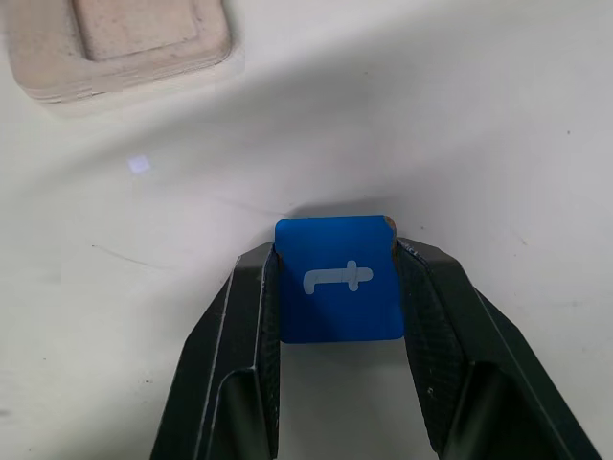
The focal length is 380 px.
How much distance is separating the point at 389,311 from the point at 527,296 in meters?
0.050

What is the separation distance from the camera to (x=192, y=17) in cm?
11.1

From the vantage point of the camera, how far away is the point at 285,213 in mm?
113

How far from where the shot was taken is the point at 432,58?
0.128 meters

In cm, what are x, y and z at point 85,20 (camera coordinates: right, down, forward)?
(-6.2, -6.0, 10.7)

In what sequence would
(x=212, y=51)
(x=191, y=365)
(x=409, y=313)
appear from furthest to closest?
(x=212, y=51)
(x=409, y=313)
(x=191, y=365)

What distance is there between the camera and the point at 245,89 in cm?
11.9

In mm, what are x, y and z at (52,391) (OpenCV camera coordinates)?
(-64, 42, 97)

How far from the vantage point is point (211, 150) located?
0.114m

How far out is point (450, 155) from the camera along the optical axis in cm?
12.1

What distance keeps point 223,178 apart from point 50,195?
0.050 meters

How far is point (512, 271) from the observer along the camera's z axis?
11.3 cm

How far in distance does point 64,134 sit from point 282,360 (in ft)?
0.300

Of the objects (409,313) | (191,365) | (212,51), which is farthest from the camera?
(212,51)

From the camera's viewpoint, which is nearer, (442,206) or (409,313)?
(409,313)

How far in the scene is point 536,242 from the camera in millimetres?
116

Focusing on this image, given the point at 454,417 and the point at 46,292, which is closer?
the point at 454,417

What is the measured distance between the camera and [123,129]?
113mm

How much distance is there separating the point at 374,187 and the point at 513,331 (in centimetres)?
6.3

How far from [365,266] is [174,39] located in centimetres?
8.5

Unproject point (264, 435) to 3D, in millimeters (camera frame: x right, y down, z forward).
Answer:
(-6, 36, 66)

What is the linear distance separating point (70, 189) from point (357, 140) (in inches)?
3.44
